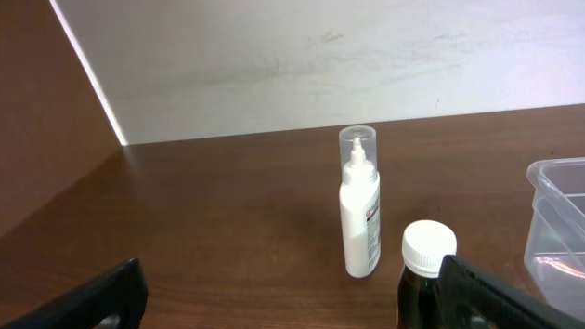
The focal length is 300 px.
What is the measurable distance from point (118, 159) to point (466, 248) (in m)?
0.70

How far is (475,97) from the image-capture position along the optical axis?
567 millimetres

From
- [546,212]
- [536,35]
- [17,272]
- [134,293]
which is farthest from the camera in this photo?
[536,35]

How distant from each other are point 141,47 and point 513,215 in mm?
697

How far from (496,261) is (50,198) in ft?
2.33

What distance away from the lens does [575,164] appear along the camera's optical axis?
0.756 feet

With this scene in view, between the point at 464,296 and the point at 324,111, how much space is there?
570mm

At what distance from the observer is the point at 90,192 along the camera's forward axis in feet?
1.84

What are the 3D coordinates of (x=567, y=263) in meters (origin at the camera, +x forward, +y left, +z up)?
(0.213, -0.198, -0.071)

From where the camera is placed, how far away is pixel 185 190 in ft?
1.67

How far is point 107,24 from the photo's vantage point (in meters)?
0.61

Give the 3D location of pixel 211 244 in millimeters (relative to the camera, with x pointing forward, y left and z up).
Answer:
(374, 101, -100)

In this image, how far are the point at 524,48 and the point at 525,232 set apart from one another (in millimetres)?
373

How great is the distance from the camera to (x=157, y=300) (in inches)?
12.25

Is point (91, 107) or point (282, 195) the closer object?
point (282, 195)

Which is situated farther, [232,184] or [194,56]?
[194,56]

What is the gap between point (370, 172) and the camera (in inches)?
9.72

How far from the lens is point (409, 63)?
55.5cm

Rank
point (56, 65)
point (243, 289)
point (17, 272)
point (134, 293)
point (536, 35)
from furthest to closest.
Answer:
point (56, 65), point (536, 35), point (17, 272), point (243, 289), point (134, 293)

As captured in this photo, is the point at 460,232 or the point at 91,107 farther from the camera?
the point at 91,107

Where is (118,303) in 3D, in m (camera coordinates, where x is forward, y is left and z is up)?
(0.081, 0.047, -0.037)

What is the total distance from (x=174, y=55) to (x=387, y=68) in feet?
1.40

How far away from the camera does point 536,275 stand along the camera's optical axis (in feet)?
0.86
